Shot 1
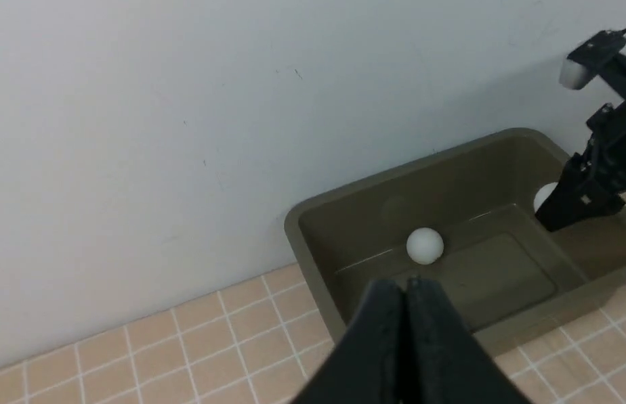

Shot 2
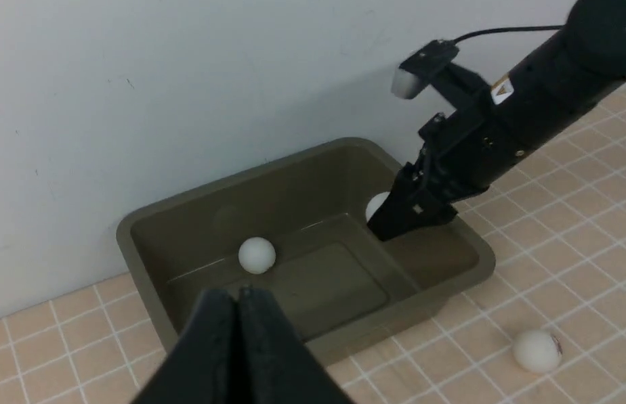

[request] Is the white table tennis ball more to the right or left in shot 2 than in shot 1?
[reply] Left
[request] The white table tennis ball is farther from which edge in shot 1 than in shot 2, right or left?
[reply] Left
